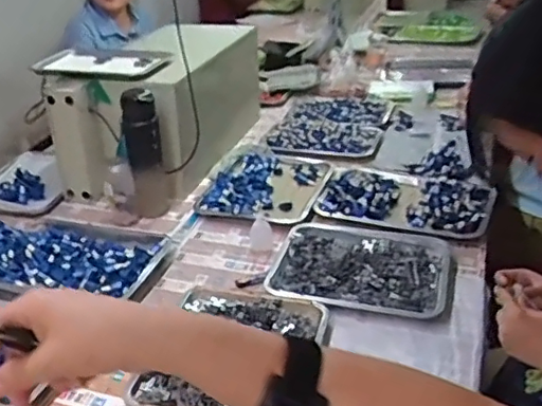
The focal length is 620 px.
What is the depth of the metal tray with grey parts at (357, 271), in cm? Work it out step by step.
Edge pixels: (275, 259), (451, 283)
Actual size ≈ 33.1 cm
Size in the image = sqrt((451 - 275)^2 + (283 - 259)^2) = 178 px
Distance from the camera = focal length * actual size / size in the image = 620 * 33.1 / 178 = 115.3 cm
